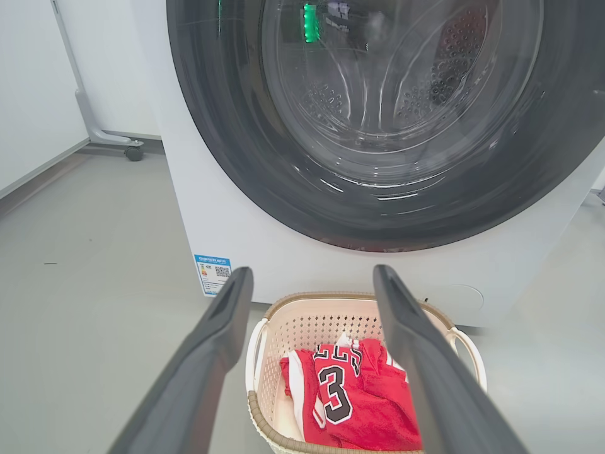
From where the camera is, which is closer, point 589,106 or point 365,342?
point 589,106

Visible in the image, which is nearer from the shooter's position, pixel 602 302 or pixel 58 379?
pixel 58 379

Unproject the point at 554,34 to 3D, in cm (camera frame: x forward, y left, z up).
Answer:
(28.0, -23.8, 18.2)

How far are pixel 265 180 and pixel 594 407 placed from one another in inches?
26.36

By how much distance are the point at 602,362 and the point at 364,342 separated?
0.499m

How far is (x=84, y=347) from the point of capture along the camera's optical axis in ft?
1.595

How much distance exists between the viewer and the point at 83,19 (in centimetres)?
89.9

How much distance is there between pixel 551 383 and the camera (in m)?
0.514

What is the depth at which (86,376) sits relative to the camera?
455 mm

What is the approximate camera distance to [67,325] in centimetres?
50.8

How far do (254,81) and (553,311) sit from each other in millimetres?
765

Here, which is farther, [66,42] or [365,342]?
[66,42]

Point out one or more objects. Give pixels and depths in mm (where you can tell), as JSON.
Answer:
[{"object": "clothes", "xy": [358, 404]}, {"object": "washing machine door", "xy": [232, 127], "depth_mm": 379}, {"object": "basket", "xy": [307, 321]}]

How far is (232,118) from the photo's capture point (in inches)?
14.74

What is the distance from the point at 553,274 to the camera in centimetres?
74.7

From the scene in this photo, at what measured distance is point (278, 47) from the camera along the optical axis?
1.176ft

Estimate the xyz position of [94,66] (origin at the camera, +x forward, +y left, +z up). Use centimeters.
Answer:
(98.0, 65.7, 50.8)

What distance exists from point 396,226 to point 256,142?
0.703 ft
